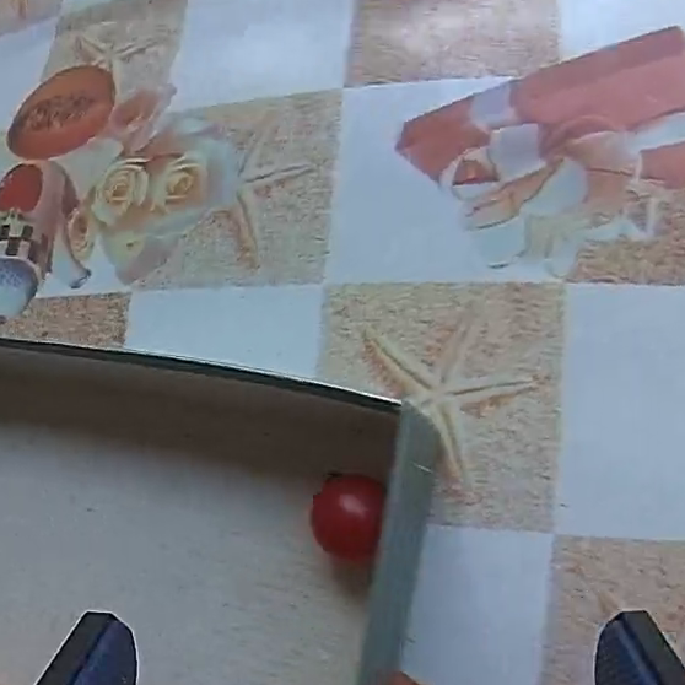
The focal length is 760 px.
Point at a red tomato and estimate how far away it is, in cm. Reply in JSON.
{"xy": [344, 519], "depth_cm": 17.7}
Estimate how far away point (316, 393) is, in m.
0.170
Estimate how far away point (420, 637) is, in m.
0.187
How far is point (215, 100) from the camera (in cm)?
23.0
